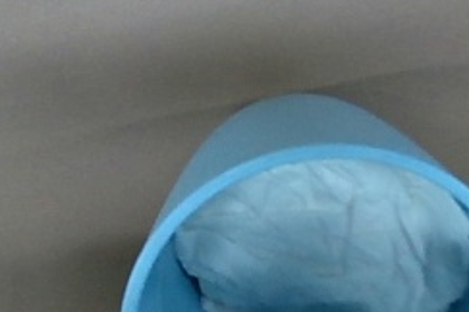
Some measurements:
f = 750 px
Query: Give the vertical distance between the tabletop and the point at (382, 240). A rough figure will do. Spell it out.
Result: Six centimetres.
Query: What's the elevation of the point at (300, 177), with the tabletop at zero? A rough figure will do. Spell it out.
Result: Six centimetres.
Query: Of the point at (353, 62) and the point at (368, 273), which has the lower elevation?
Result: The point at (353, 62).
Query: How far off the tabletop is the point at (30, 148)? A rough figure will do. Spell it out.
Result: Zero centimetres.
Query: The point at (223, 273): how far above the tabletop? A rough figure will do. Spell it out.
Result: Six centimetres.
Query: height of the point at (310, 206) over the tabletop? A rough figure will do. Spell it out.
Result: Six centimetres.
